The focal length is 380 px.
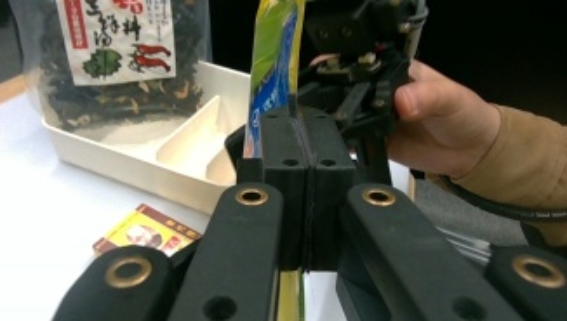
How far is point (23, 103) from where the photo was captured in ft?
1.538

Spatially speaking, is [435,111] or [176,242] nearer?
[435,111]

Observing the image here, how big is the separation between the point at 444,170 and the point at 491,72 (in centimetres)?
69.0

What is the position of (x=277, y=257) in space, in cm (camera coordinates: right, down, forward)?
(-0.1, 1.6, 6.3)

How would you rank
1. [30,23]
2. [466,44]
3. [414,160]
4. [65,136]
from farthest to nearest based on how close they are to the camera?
1. [466,44]
2. [65,136]
3. [30,23]
4. [414,160]

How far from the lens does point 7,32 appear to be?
212.5 centimetres

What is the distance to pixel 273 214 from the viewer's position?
0.073 meters

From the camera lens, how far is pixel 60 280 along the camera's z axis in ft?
0.943

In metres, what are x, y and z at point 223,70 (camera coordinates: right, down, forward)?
(-0.067, -0.100, 0.415)

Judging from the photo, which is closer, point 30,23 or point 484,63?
point 30,23

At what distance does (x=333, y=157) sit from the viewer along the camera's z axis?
0.090 metres

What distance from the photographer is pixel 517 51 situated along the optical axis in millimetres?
820

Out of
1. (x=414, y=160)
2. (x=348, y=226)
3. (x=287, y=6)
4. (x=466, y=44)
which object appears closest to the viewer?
(x=348, y=226)

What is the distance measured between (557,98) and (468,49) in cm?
21.6

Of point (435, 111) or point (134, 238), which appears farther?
point (134, 238)

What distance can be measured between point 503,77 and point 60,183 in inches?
34.85

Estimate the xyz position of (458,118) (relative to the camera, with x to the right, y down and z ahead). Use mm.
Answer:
(114, -27, 252)

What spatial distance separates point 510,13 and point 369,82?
733 millimetres

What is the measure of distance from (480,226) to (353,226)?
5.020 feet

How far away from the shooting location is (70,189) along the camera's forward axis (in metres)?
0.364

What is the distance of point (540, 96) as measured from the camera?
848mm

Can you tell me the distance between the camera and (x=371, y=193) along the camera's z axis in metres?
0.081

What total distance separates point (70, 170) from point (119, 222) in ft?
0.392
